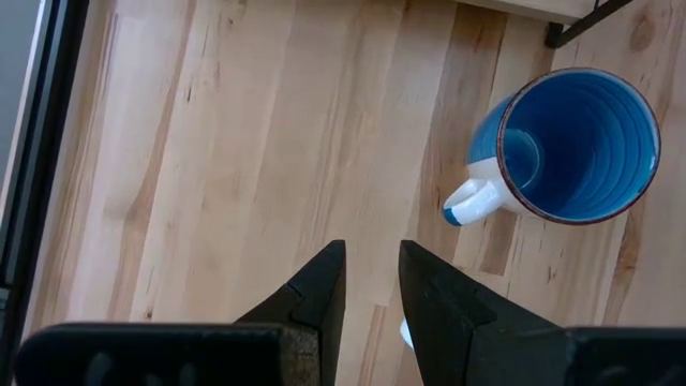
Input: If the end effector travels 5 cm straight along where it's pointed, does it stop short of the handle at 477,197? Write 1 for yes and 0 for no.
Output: 1
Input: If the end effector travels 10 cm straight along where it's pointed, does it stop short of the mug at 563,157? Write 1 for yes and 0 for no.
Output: 1
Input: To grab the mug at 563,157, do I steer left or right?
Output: Right.
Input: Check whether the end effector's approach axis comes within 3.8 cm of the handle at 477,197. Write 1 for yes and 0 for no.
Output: 0
